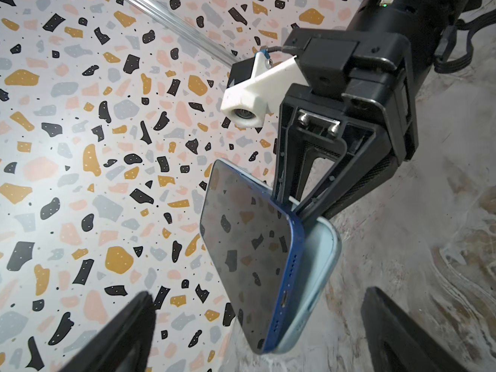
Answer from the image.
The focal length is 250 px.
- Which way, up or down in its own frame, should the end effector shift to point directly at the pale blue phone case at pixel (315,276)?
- Down.
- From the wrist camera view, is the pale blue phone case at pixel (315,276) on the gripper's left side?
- No.
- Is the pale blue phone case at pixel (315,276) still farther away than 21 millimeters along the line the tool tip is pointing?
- Yes.
